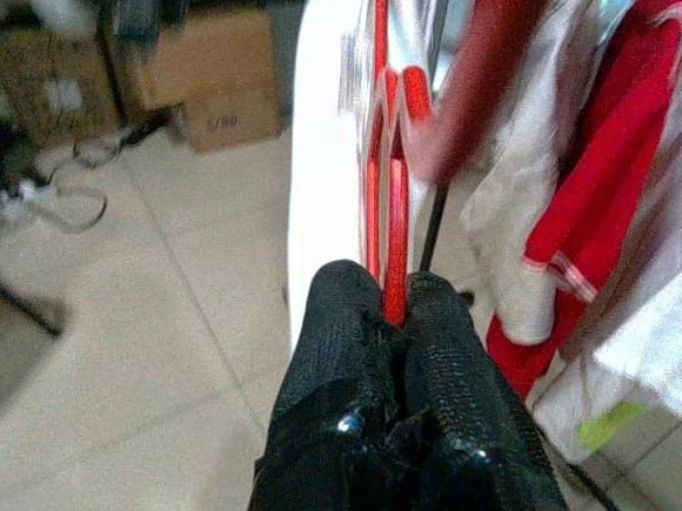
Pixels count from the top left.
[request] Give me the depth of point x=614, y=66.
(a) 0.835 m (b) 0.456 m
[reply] (b)
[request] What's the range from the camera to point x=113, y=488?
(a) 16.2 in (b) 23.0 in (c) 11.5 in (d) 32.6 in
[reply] (d)
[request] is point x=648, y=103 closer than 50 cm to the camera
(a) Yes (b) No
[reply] (a)
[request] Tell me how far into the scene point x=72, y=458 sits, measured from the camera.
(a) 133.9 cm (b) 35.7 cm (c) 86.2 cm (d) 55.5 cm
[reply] (c)
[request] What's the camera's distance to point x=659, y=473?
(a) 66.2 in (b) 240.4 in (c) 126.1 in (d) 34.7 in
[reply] (d)
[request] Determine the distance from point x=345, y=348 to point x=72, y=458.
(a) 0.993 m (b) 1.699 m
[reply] (a)
